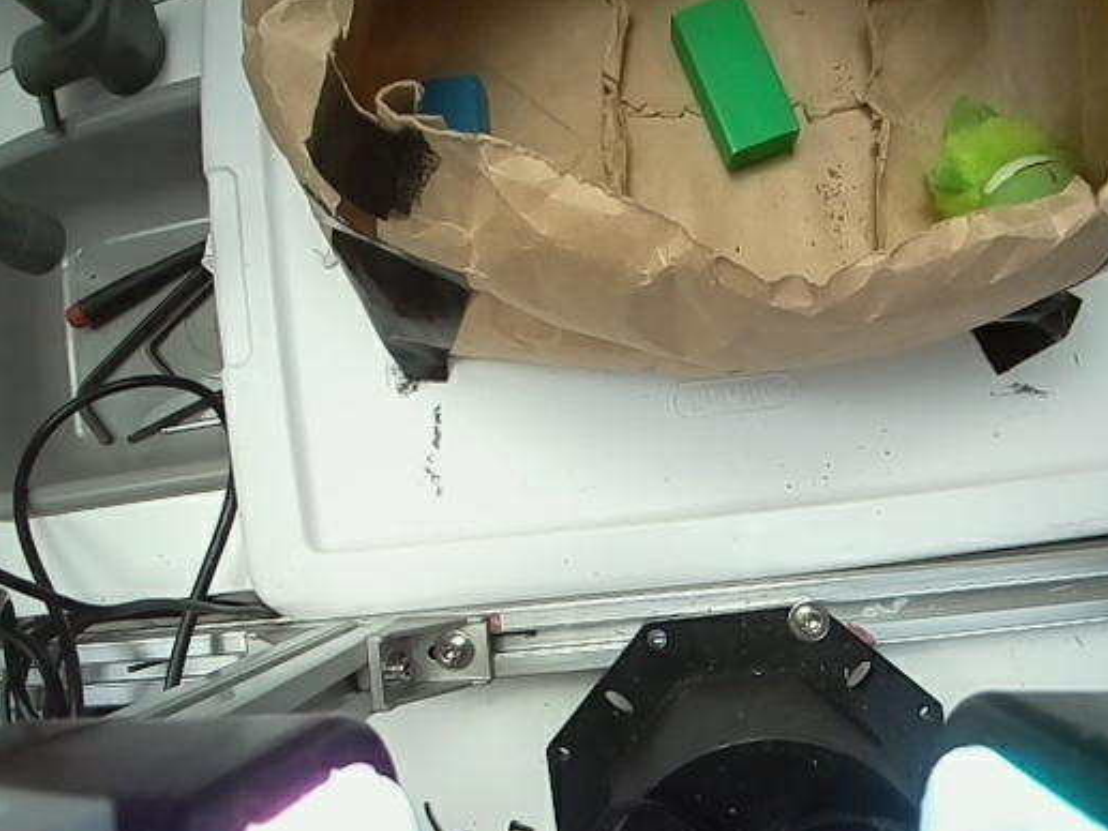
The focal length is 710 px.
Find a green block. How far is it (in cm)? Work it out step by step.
Location: (736, 78)
Endpoints: (696, 98), (773, 64)
Size in the image = √((773 - 696)² + (98 - 64)²) = 84 px
Actual size ≈ 3.2 cm
Depth = focal length × actual size / size in the image = 710 × 3.2 / 84 = 27.0 cm
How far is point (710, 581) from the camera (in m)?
0.286
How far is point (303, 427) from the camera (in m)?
0.292
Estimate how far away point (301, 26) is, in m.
0.168
